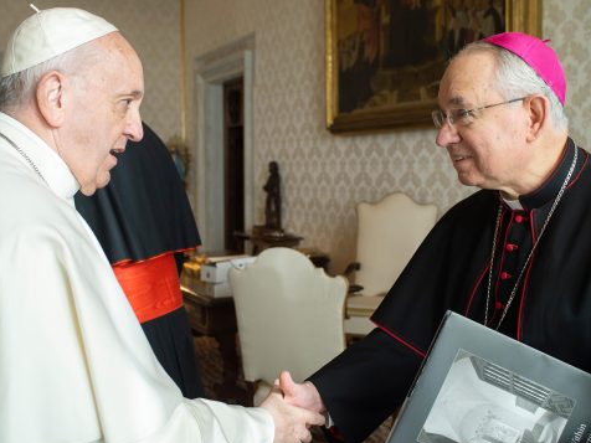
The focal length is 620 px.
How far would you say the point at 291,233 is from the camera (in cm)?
683

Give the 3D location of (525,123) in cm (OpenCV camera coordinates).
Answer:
(59, -25, 160)

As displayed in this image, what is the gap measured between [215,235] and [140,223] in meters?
6.72

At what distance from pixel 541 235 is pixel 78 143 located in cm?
117

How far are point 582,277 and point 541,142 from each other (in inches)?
15.1

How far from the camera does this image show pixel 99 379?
3.79 ft

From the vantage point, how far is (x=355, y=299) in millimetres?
4829

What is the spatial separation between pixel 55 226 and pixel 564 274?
114 centimetres

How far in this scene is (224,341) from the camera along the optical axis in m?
4.42

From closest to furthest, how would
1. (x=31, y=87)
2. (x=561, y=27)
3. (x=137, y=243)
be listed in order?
(x=31, y=87) → (x=137, y=243) → (x=561, y=27)

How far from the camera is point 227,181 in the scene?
9.06 m

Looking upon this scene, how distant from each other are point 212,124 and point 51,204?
7.97m

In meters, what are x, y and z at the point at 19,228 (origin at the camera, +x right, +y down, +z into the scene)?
(-0.50, 0.01, 1.15)

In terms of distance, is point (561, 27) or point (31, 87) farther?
point (561, 27)

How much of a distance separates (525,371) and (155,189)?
1.79 meters

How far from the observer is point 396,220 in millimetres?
5015

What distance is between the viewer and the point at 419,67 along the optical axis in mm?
4837

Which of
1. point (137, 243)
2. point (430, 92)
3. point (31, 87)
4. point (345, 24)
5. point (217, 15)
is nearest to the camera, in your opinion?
point (31, 87)

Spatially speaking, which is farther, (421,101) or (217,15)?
(217,15)

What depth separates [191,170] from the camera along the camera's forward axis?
31.1 feet

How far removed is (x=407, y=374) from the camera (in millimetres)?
1830

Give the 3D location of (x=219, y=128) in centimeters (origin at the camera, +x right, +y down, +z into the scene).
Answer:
(-111, -135, 911)

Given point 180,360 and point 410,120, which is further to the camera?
point 410,120
